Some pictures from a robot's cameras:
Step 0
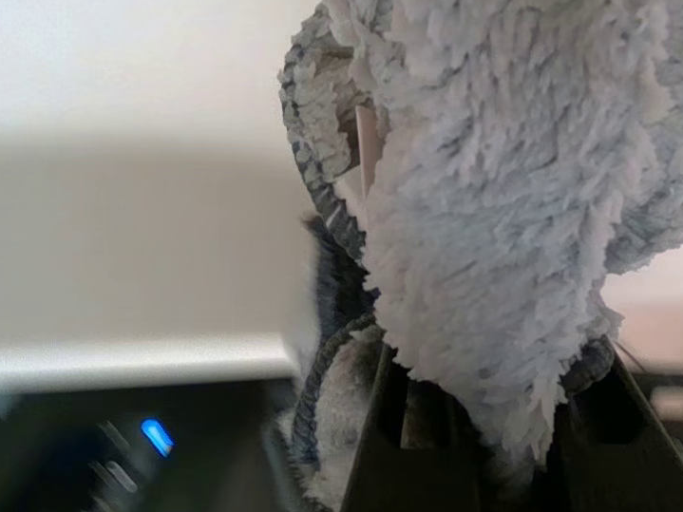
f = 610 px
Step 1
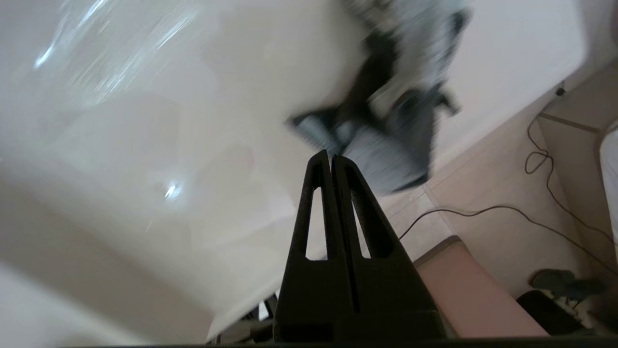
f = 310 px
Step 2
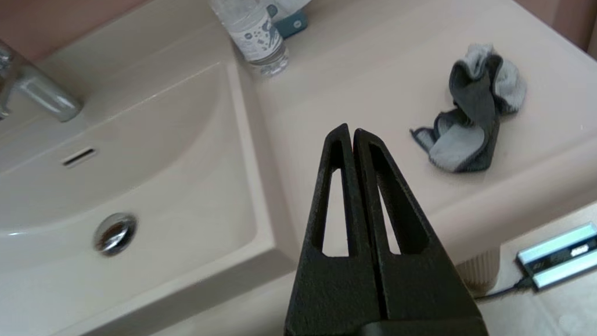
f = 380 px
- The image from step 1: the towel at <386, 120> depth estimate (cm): 19.0
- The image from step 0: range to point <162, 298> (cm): 30.8
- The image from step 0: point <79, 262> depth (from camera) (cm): 31.5
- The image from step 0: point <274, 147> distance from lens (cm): 27.9
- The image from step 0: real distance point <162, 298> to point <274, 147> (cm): 9.2
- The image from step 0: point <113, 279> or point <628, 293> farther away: point <113, 279>
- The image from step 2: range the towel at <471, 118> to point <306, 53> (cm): 29.1
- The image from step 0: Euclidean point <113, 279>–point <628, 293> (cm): 24.5
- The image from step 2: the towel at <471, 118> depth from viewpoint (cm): 32.2
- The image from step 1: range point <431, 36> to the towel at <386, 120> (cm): 5.1
